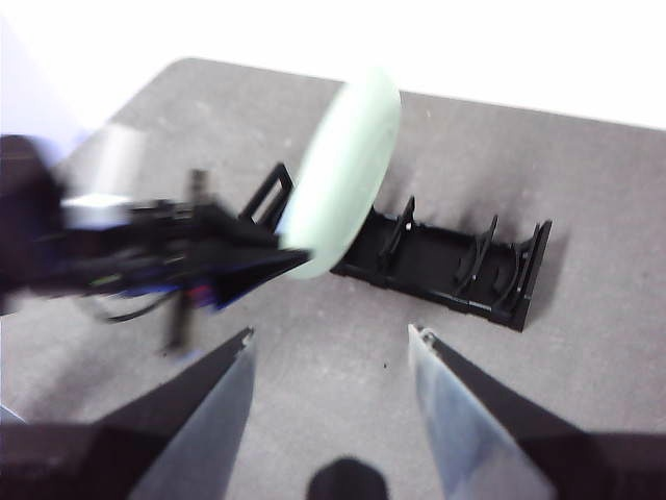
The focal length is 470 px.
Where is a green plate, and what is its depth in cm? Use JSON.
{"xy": [343, 171], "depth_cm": 39.9}
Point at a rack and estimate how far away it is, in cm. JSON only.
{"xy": [459, 271], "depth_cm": 62.9}
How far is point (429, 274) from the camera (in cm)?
64.3
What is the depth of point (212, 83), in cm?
101.8
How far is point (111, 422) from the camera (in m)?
0.080
